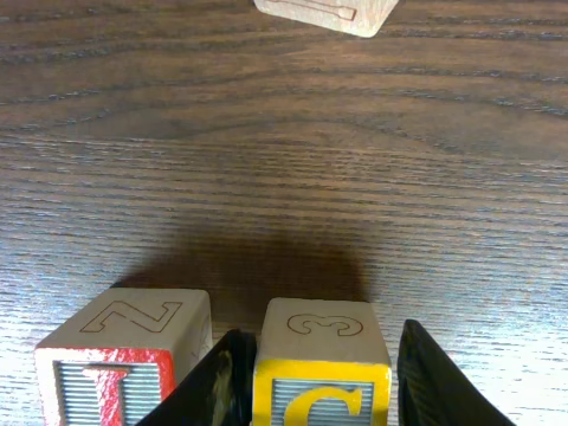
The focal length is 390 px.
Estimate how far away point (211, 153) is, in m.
0.102
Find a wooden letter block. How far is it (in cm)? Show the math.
Location: (324, 365)
Endpoints: (256, 362), (389, 362)
Size in pixels = 389 − 256 = 133 px
Physical size ≈ 2.7 cm
Distance = focal length × physical size / size in pixels = 390 × 2.7 / 133 = 7.9 cm
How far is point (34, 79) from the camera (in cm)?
9.9
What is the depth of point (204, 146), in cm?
10.2
